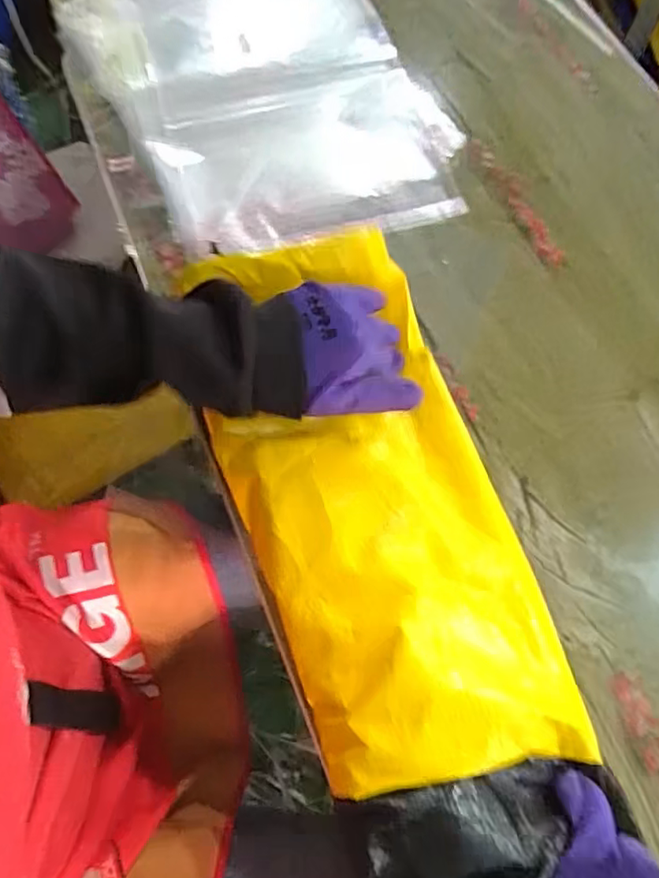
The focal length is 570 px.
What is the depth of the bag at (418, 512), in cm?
39.7
